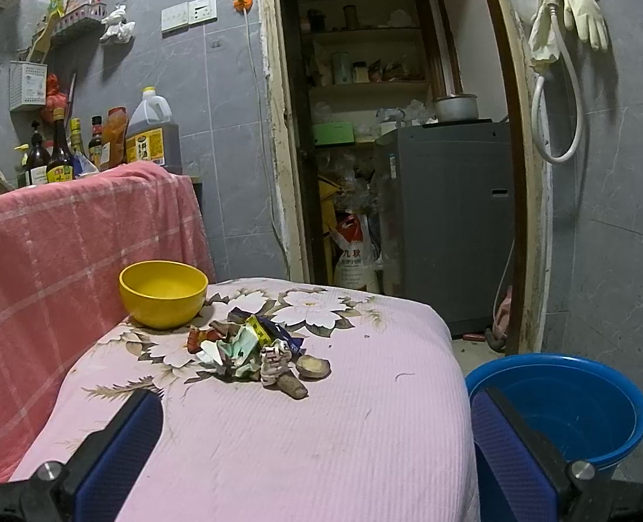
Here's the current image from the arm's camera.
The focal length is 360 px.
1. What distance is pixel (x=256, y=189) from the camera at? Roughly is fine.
93 centimeters.
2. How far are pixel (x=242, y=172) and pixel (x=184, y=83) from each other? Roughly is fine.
32 centimeters.
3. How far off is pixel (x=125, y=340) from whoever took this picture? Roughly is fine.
43 centimeters.
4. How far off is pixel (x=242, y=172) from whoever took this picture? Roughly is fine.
92 centimeters.
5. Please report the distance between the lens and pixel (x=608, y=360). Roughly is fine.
70 centimeters.
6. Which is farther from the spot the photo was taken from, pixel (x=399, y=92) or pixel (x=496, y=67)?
Pixel (x=399, y=92).
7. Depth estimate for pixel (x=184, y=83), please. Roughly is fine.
87 centimeters.
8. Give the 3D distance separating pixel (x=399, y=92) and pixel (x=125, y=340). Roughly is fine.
215 centimeters.
